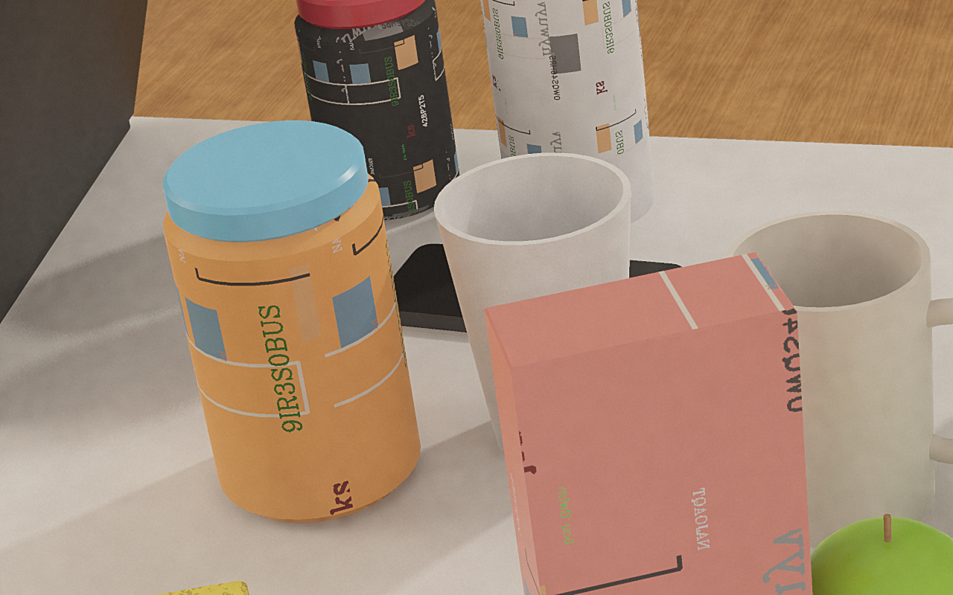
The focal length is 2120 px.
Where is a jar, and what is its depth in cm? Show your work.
Location: (292, 319)
Edge pixels: (256, 124), (322, 520)
Span in pixels = sqrt((322 - 256)^2 + (520 - 124)^2) = 401 px
Actual span: about 16.3 cm
Depth = focal length * actual span / span in pixels = 2120 * 16.3 / 401 = 86.2 cm
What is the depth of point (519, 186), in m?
0.891
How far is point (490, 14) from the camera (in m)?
1.021
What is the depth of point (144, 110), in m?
3.145
